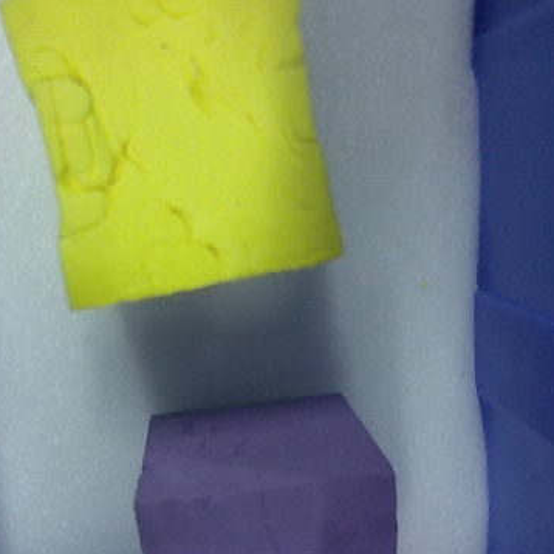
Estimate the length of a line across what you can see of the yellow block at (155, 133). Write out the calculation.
Real size: about 5.3 cm
Opposite edges: (48, 153), (310, 105)
Size in pixels = sqrt((310 - 48)^2 + (153 - 105)^2) = 266 px
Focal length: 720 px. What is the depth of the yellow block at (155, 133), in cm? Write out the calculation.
Distance from the camera = focal length * real size / size in pixels = 720 * 5.3 / 266 = 14.3 cm
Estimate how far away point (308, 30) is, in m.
0.195
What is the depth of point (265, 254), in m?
0.148
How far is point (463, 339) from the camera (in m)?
0.215
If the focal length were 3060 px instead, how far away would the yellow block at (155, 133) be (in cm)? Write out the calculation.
Distance from the camera = focal length * real size / size in pixels = 3060 * 5.3 / 266 = 61.0 cm
